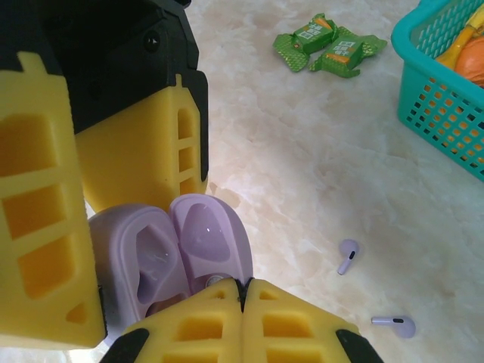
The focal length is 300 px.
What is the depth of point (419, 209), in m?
0.29
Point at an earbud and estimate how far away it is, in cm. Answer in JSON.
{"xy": [349, 247], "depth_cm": 27.6}
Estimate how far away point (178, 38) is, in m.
0.10
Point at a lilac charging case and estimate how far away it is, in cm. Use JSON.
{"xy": [209, 227], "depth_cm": 8.9}
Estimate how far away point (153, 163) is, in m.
0.10
